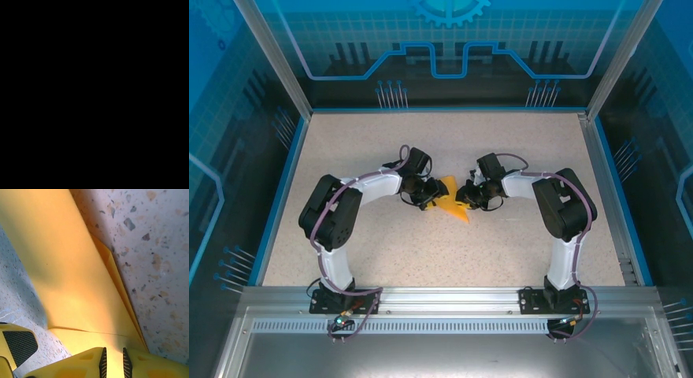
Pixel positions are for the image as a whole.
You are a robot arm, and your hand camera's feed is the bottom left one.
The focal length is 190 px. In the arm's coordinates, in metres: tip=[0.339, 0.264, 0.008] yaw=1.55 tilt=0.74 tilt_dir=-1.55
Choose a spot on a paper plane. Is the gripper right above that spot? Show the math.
Paper plane: at (59, 274)
Where the gripper would land: (120, 352)
Gap right in the picture ≈ -0.045 m
Gap up in the picture ≈ 0.030 m
Picture right, in the arm's axes = (cos(yaw), sin(yaw)) = (cos(1.55), sin(1.55)) = (0.021, 1.000)
Picture up, in the arm's axes = (-sin(yaw), cos(yaw)) = (-1.000, 0.021)
Move = gap right × picture right + gap up × picture up = -0.045 × (0.021, 1.000) + 0.030 × (-1.000, 0.021) = (-0.031, -0.044) m
Goal = tip + move = (0.339, 0.264) + (-0.031, -0.044) = (0.308, 0.220) m
Distance to move = √((-0.031)² + (-0.044)²) = 0.054 m
Lined up (within 0.02 m)? 0.054 ≥ 0.02, so no
